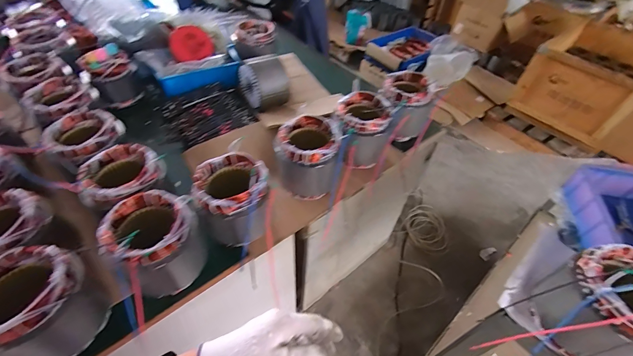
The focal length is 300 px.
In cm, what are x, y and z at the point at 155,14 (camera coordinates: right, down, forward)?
(-67.6, -68.8, 127.2)

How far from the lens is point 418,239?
1706 millimetres

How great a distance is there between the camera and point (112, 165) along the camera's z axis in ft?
2.134

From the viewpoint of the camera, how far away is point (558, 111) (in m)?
2.164

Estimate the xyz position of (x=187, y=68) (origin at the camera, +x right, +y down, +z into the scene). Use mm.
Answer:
(-443, -377, 1038)

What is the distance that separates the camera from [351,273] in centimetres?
152.4

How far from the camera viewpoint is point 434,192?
207.0cm

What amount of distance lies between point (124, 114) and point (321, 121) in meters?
0.720

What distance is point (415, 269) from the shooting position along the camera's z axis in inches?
63.83

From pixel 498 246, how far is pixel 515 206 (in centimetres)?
33.4

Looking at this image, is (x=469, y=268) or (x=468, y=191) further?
(x=468, y=191)

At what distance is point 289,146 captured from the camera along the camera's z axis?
0.657m

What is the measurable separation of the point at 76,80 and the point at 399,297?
1566 millimetres

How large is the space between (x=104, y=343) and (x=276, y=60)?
0.841 meters

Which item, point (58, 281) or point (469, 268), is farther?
point (469, 268)

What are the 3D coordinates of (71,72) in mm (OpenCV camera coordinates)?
(-756, -326, 931)

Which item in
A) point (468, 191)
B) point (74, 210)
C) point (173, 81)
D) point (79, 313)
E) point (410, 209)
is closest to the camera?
point (79, 313)

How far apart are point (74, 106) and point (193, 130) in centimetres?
28.8

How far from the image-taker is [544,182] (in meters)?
1.855

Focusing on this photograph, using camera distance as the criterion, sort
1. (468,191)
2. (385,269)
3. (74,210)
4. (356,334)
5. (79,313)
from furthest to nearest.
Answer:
(468,191), (385,269), (356,334), (74,210), (79,313)

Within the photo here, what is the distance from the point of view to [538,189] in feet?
6.099

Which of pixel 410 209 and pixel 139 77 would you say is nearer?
pixel 139 77

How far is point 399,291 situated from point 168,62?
1460 millimetres
